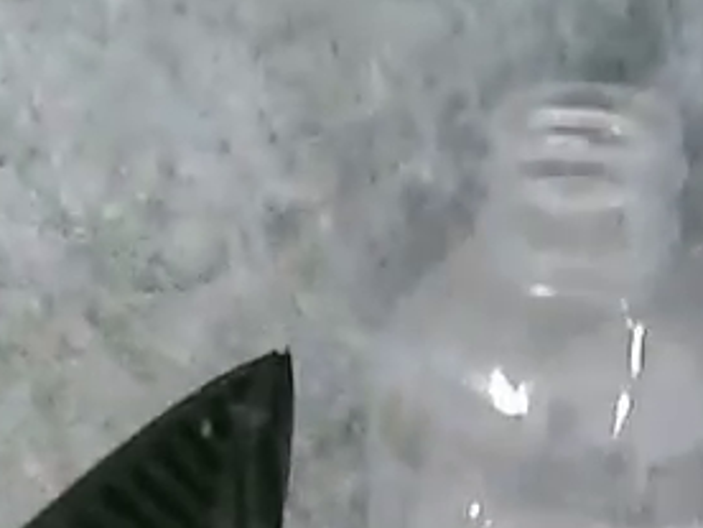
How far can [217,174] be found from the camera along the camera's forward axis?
5.37 inches

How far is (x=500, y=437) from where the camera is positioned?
0.148m

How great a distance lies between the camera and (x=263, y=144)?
0.134m

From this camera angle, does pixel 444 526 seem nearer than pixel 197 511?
No

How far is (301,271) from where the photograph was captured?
5.55 inches

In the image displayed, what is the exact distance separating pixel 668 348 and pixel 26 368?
8.2 centimetres

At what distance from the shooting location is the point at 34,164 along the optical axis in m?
0.139

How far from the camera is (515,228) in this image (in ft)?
0.442

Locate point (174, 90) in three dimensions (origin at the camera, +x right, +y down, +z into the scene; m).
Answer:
(-0.020, -0.020, 0.132)

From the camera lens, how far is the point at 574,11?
0.399 feet

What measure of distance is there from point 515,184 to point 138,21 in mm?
46

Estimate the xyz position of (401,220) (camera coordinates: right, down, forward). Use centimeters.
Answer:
(0.6, -0.5, 13.6)

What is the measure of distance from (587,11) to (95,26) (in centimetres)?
5.5

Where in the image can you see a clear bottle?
(571,340)

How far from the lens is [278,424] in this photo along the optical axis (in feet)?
0.423
